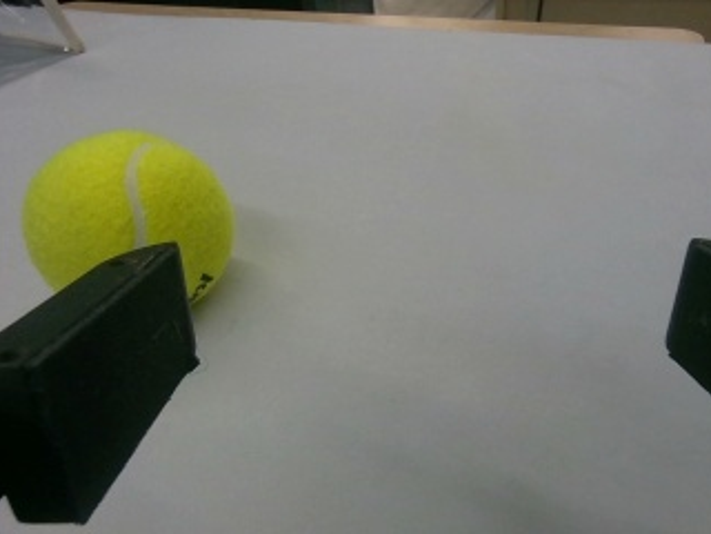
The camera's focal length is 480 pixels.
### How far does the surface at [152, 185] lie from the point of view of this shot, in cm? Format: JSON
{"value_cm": 16}

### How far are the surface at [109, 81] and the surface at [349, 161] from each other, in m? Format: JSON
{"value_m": 0.26}

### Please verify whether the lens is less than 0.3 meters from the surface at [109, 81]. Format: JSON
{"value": false}

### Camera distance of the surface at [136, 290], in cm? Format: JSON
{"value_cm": 7}

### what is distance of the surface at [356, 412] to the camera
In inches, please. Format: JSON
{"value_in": 6}

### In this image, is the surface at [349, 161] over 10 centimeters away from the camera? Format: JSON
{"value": true}

